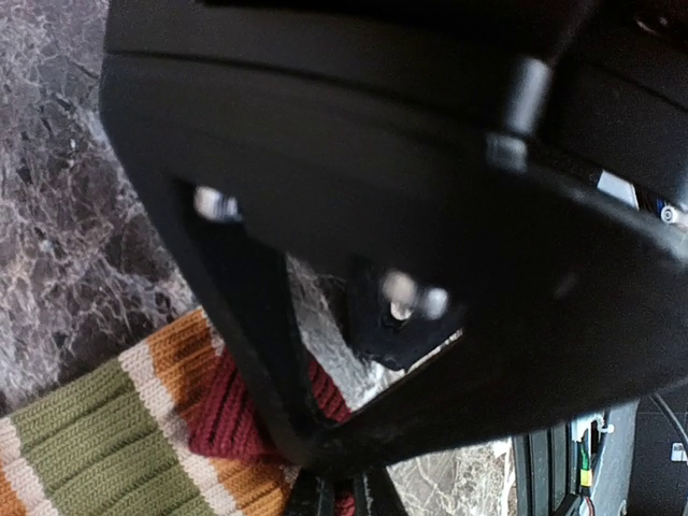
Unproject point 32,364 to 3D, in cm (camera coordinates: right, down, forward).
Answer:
(-6.7, 2.3, 6.0)

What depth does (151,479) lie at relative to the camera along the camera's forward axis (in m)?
0.065

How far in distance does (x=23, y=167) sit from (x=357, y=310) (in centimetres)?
9.6

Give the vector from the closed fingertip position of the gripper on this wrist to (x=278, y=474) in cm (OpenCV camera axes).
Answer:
(-1.7, 0.2, -0.9)

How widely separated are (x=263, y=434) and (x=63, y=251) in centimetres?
6.2

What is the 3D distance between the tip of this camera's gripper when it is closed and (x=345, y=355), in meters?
0.030

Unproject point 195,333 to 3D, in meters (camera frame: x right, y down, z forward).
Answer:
(-0.032, 0.017, 0.079)

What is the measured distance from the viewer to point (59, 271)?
67 mm

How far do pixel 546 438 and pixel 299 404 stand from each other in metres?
0.194

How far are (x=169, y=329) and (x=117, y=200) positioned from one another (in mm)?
33

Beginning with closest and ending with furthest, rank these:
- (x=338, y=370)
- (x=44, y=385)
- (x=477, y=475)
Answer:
(x=44, y=385)
(x=338, y=370)
(x=477, y=475)

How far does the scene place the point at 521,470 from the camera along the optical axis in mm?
162

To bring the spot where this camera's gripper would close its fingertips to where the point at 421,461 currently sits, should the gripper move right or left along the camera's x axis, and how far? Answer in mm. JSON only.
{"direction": "right", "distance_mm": 29}

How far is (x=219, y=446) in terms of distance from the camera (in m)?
0.068

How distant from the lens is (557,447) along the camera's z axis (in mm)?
190

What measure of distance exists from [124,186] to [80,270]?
23 mm

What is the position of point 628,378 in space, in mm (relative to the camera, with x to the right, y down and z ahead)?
(23, 9, 22)

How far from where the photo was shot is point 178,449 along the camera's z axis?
71mm

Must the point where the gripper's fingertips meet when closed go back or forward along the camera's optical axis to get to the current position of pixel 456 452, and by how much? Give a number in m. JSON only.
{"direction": "forward", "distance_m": 0.039}

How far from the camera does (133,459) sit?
6.4cm

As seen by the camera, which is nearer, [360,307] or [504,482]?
[360,307]

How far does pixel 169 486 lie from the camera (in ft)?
0.219

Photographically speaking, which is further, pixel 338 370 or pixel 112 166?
pixel 338 370

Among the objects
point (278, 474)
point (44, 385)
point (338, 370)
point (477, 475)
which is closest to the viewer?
point (44, 385)

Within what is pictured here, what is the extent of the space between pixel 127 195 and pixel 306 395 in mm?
62

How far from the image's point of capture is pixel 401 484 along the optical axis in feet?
0.372

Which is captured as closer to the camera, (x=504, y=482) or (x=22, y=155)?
(x=22, y=155)
